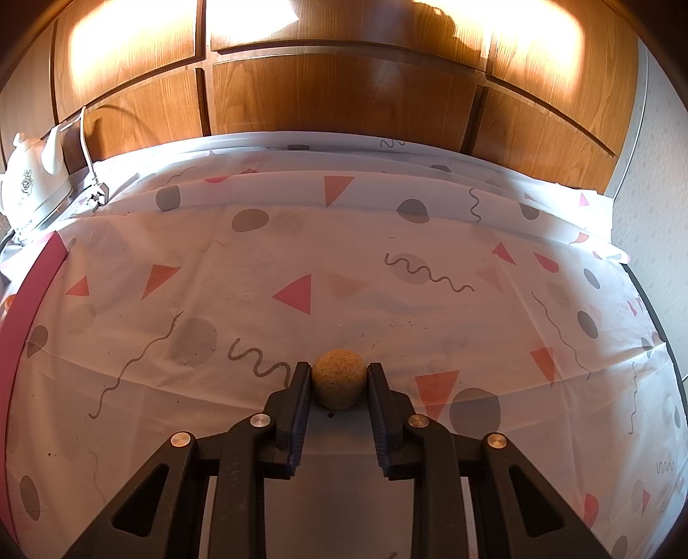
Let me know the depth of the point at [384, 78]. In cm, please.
about 25.2 cm
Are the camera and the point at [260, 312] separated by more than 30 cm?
no
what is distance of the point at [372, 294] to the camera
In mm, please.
about 162 mm
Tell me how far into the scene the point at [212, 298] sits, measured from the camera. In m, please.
about 0.150 m
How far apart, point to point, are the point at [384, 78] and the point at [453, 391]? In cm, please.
about 36.0 cm
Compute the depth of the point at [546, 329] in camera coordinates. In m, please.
about 0.153 m
